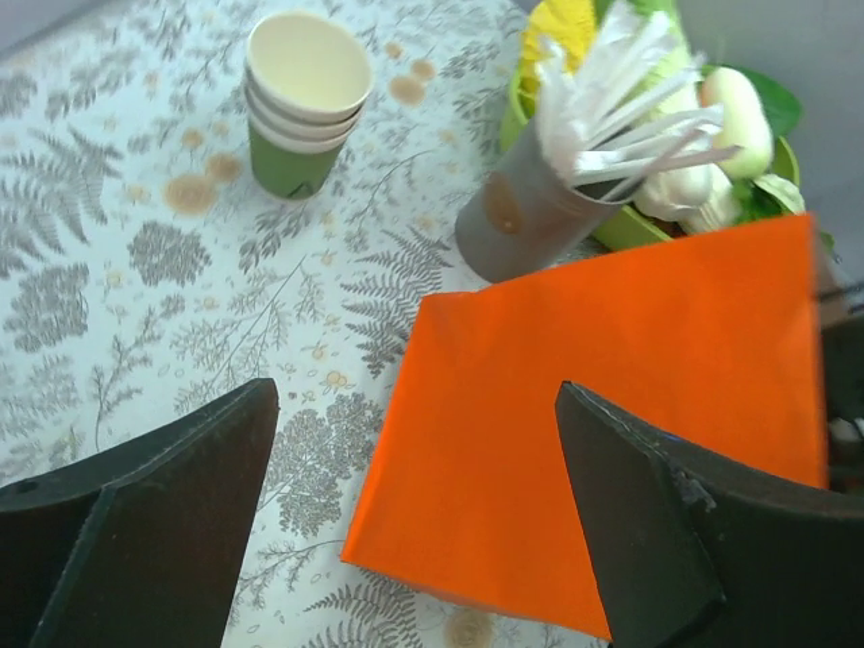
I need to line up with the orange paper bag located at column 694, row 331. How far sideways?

Right by 134 mm.

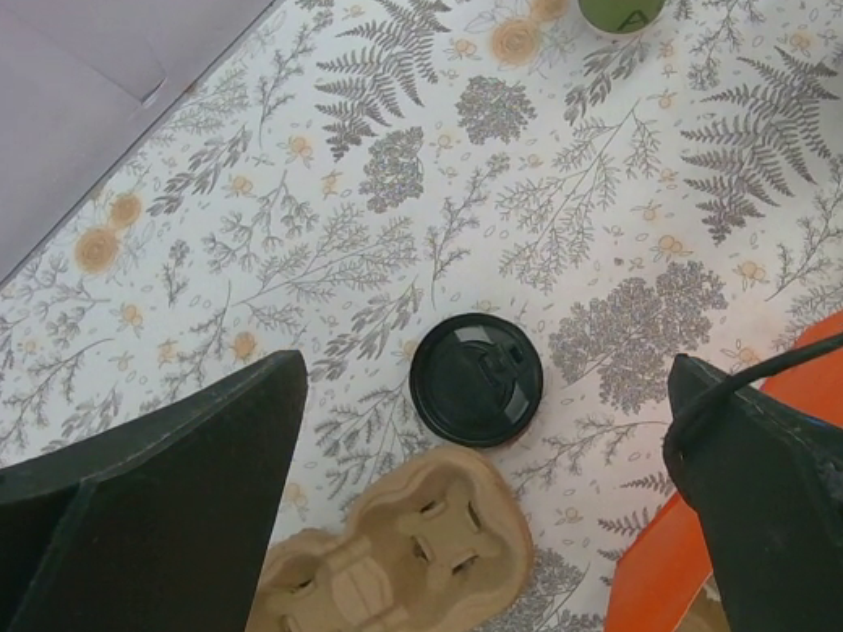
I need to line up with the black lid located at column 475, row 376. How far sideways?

Left by 12 mm.

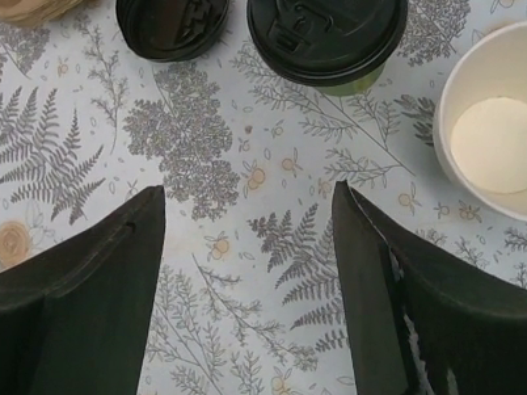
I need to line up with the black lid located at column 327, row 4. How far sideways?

Right by 41 mm.

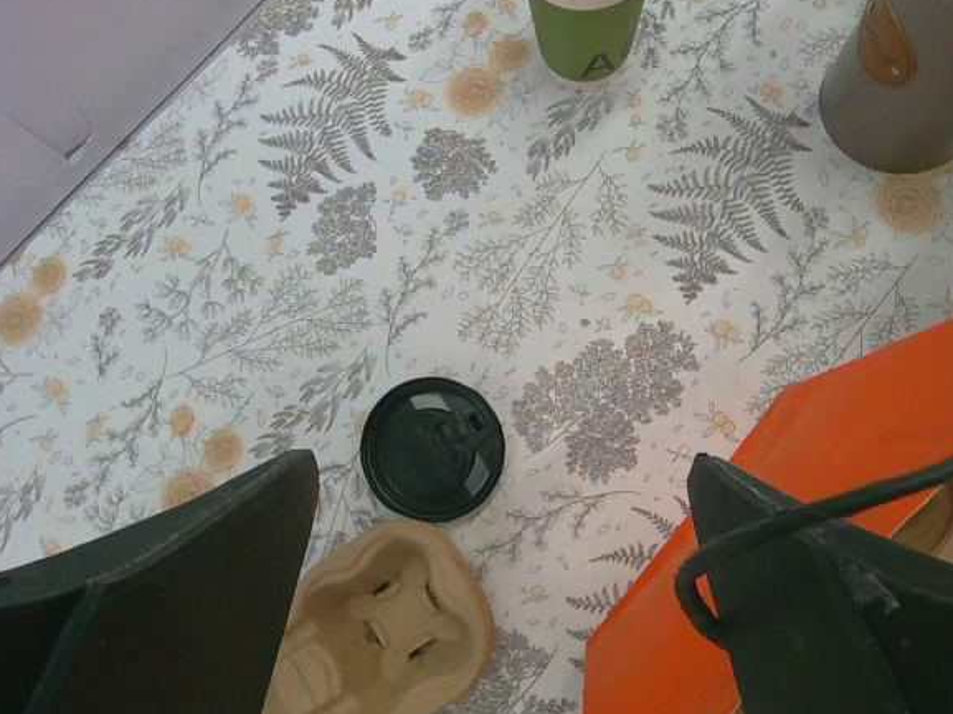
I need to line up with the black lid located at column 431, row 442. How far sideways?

Left by 50 mm.

